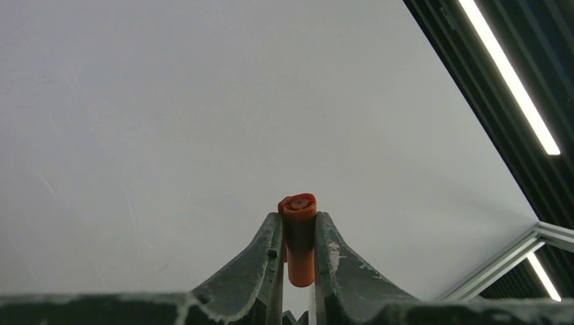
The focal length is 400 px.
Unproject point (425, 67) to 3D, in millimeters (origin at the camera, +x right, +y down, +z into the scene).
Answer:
(277, -189, 786)

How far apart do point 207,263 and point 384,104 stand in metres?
0.465

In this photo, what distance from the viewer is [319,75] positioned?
2.527 feet

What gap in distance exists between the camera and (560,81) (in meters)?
1.980

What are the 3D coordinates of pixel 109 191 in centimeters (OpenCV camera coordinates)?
(-32.9, 5.5, 75.2)

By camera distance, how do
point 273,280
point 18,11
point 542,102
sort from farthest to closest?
point 542,102
point 18,11
point 273,280

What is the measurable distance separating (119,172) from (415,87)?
59.4 centimetres

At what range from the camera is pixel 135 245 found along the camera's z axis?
76.0 cm

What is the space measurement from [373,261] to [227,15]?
0.557m

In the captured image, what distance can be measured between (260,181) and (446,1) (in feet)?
7.200

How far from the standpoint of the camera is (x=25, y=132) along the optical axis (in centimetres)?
73.5

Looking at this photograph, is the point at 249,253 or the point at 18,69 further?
the point at 18,69

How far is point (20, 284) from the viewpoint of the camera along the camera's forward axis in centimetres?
74.5

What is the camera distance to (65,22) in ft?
2.401

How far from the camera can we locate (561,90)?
2.033 meters

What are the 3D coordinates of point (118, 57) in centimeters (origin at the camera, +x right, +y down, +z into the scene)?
(-30.8, -19.1, 74.1)

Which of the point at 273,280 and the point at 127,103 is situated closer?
the point at 273,280

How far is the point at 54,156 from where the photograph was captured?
2.430 feet

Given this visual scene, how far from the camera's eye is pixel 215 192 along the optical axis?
766mm

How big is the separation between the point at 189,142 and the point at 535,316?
756 mm

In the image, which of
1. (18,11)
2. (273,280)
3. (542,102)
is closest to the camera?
(273,280)

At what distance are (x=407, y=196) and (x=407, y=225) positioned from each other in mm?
59

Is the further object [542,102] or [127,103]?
[542,102]
